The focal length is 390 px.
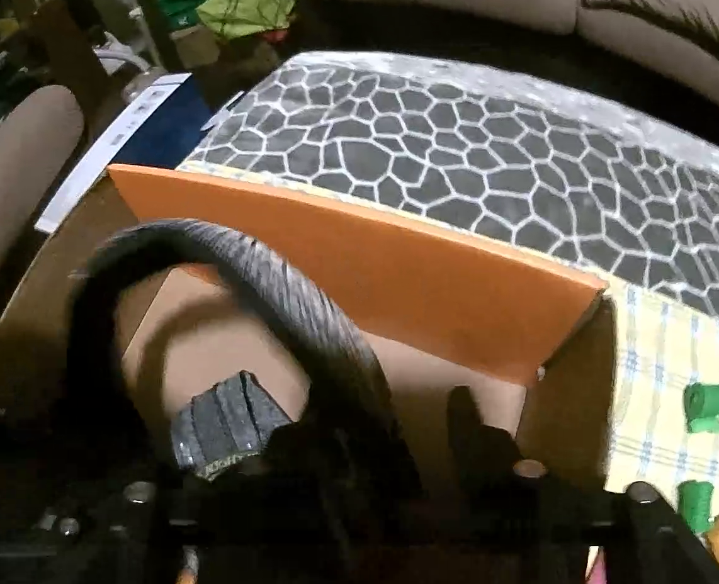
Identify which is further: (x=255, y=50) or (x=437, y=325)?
(x=255, y=50)

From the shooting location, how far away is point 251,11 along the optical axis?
82.0cm

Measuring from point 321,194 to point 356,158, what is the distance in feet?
0.13

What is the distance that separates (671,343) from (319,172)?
0.26 m

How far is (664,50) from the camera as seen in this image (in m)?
0.45

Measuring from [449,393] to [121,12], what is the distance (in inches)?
54.32

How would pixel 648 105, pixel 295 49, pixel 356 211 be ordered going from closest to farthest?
pixel 356 211, pixel 648 105, pixel 295 49

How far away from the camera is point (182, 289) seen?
0.23m

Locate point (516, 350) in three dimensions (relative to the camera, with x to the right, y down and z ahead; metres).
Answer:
(0.066, 0.025, 0.153)

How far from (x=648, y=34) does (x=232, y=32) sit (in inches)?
40.71

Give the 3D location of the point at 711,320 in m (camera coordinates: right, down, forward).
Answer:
(0.233, 0.019, 0.177)

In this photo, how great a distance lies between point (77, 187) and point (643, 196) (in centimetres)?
76.5

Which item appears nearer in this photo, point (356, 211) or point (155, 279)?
point (356, 211)

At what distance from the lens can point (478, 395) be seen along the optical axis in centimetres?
18.1

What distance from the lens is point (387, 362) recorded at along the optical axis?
195 millimetres

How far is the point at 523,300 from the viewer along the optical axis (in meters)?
0.12

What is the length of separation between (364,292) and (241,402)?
0.272 ft

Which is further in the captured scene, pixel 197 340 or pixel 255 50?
pixel 255 50

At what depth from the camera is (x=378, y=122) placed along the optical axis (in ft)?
0.94

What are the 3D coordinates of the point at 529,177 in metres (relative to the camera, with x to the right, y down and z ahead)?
(0.119, -0.082, 0.246)

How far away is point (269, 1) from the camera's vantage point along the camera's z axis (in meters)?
0.80

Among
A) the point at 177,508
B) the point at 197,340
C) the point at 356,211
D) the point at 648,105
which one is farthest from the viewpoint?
the point at 648,105

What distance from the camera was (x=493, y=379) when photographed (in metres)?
0.18
